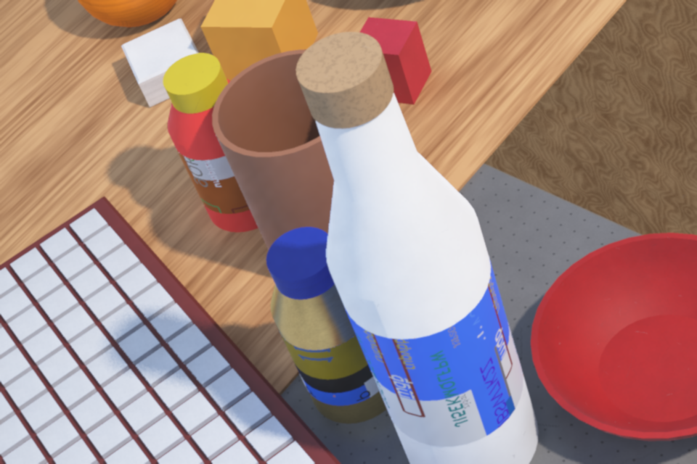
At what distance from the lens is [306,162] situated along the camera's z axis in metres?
0.67

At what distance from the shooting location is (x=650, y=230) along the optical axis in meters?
1.42

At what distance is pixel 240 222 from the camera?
0.78 m

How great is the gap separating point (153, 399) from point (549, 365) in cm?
19.0

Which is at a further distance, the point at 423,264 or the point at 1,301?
the point at 1,301

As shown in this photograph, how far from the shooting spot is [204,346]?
711mm

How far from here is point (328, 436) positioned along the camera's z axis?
680 millimetres

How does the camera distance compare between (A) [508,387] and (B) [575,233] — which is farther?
(B) [575,233]

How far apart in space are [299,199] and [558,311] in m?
0.13

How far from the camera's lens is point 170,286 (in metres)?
0.75

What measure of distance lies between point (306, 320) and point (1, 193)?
29.4 centimetres

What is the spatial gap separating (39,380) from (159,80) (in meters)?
0.21

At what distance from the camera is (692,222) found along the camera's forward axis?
1.36 m

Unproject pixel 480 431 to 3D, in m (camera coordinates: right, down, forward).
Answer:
(0.054, 0.083, 0.606)

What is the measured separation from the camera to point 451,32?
845 mm

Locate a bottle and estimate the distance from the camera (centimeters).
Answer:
[414,271], 53.5 centimeters

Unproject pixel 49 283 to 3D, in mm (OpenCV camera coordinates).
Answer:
(-156, 27, 768)

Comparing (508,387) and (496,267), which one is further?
(496,267)
